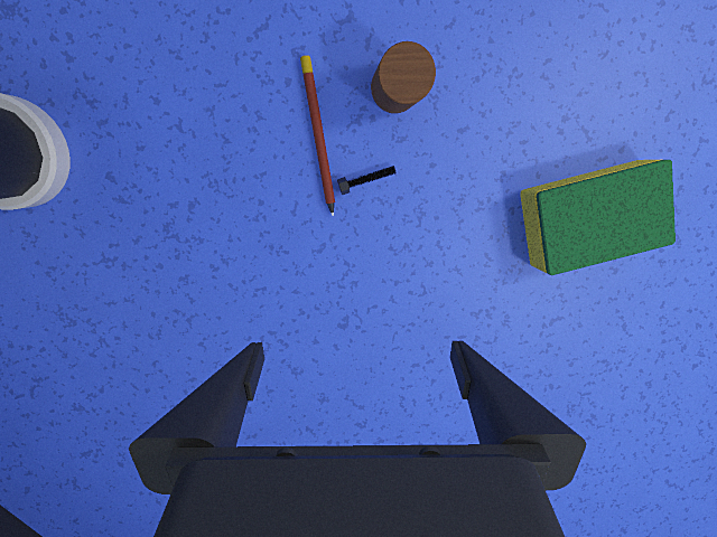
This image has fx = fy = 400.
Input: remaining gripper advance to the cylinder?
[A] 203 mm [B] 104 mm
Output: A
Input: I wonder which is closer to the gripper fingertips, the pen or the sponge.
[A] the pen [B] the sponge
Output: A
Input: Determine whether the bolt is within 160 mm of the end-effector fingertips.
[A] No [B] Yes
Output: A
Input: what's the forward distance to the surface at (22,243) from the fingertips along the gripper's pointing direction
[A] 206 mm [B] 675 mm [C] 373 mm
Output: A
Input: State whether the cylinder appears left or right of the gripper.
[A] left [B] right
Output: B
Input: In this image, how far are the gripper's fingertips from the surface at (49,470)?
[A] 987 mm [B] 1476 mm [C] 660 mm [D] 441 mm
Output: D
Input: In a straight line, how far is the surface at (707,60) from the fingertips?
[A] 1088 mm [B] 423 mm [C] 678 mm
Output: B
